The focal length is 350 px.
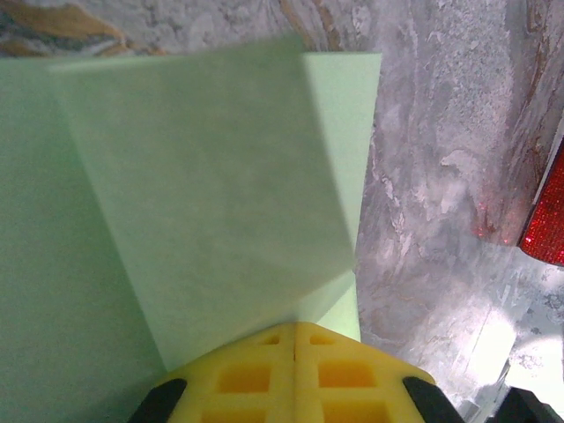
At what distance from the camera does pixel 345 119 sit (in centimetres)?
8.0

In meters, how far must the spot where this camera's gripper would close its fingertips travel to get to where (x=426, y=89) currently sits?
0.083

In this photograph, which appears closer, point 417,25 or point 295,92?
point 295,92

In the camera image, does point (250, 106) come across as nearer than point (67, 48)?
No

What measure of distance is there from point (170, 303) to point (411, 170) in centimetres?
8.4

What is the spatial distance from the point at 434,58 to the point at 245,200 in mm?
74

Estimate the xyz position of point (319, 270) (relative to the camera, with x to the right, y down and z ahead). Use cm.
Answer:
(0.9, 1.6, 9.3)

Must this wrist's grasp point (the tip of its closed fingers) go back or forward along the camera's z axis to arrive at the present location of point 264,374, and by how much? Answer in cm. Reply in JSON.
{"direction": "back", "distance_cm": 2.3}

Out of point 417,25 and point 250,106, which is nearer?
point 250,106

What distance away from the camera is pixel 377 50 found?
3.18 inches

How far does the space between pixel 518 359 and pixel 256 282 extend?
27.83 inches

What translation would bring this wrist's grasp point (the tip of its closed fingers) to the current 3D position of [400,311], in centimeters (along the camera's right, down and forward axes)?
(4.7, 0.7, 5.3)

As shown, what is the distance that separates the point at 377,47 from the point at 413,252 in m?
0.082

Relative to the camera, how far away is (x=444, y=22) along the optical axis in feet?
0.320

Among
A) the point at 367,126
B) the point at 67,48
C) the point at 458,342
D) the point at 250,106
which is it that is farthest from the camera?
the point at 458,342

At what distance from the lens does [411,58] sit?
9.2 cm

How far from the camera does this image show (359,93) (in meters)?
0.080

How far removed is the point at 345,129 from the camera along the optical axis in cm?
8.1

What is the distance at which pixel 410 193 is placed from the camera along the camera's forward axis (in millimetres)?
117

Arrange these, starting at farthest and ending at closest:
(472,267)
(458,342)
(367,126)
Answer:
(458,342), (472,267), (367,126)

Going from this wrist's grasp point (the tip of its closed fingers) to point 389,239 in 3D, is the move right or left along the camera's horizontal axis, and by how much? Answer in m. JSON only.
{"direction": "right", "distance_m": 0.033}

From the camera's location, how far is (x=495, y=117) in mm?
151

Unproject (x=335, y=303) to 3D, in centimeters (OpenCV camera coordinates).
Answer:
(1.5, 2.8, 10.4)

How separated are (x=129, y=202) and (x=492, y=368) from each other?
513 millimetres

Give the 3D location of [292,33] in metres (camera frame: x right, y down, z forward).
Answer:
(0.001, -0.033, 0.063)

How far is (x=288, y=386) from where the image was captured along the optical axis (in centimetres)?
6.1

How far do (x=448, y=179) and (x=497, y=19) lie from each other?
5.8 centimetres
